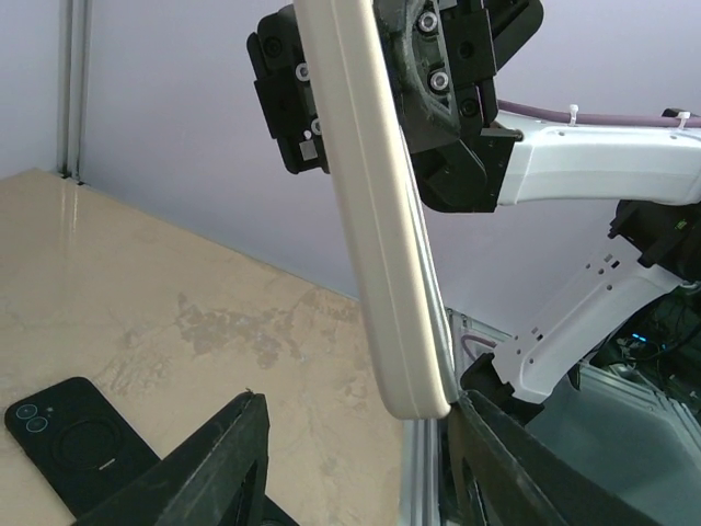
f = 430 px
the spot at [573, 26] z distance from camera (cm): 58.0
depth to the spot at [208, 363] (cm): 53.5
distance from camera to the spot at [108, 52] (cm): 68.4
estimated depth of the spot at [227, 189] (cm): 77.5
camera range to the spot at [537, 70] (cm): 61.3
the spot at [355, 250] or the spot at [282, 312] in front: spot at [355, 250]
